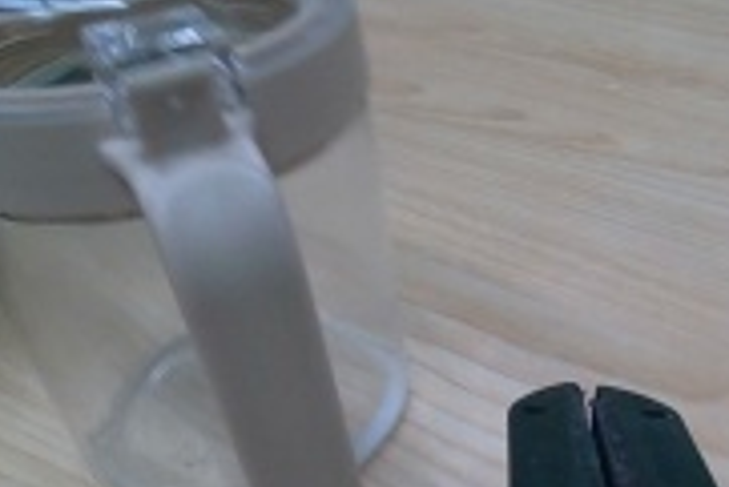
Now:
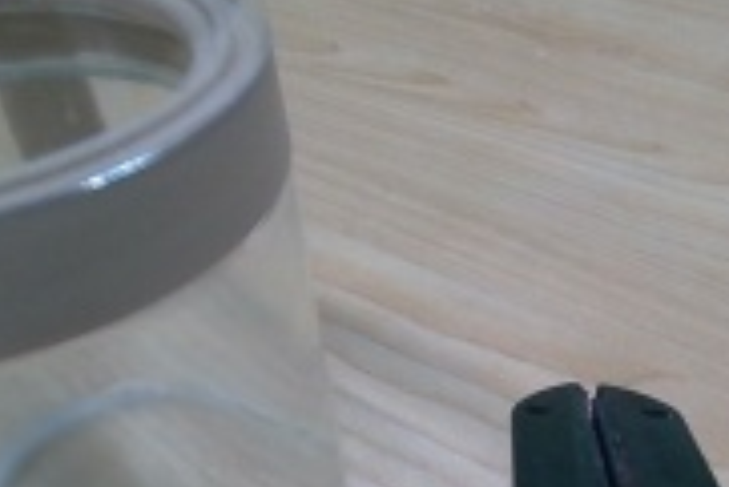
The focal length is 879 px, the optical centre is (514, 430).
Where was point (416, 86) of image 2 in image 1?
[497, 122]
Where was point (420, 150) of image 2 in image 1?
[504, 182]
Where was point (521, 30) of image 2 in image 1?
[593, 65]
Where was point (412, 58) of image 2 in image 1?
[492, 96]
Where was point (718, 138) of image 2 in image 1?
out of view
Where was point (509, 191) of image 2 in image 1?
[590, 217]
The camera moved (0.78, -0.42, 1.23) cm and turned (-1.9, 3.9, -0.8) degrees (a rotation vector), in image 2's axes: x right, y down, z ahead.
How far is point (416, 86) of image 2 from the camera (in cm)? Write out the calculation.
In image 1: (497, 122)
Lens distortion: small
Corrected for the turn = (497, 122) rotated by (1.9, -3.9, 0.8) degrees = (441, 87)
Disparity in x = 441 - 416 = 25 px
Pixels from centre = 441 - 514 = -73 px
Depth = (focal length · move right - pixels from centre · move ahead) / disparity = (879 · 0.78 - (-73) · 1.23) / 25 = (685.62 - (-89.79)) / 25 = 775.41 / 25 = 31.0 cm
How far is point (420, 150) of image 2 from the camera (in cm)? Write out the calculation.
In image 1: (504, 182)
Lens distortion: small
Corrected for the turn = (504, 182) rotated by (1.9, -3.9, 0.8) degrees = (447, 149)
Disparity in x = 447 - 420 = 27 px
Pixels from centre = 447 - 514 = -67 px
Depth = (focal length · move right - pixels from centre · move ahead) / disparity = (879 · 0.78 - (-67) · 1.23) / 27 = (685.62 - (-82.41)) / 27 = 768.03 / 27 = 28.4 cm
